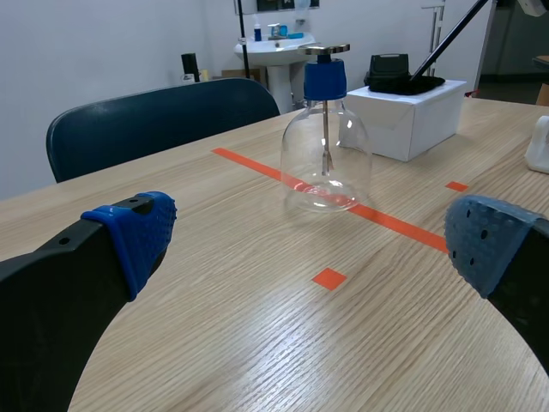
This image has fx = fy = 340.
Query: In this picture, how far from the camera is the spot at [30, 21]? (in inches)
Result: I'd say 39.5 inches.
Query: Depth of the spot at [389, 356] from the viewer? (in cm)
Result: Roughly 21.4 centimeters from the viewpoint.
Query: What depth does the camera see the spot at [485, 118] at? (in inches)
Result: I'd say 22.7 inches.
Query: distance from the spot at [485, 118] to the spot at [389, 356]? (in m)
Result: I get 0.527 meters.
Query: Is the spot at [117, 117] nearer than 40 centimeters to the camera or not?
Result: no
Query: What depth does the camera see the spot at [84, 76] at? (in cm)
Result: The depth is 122.6 centimeters.
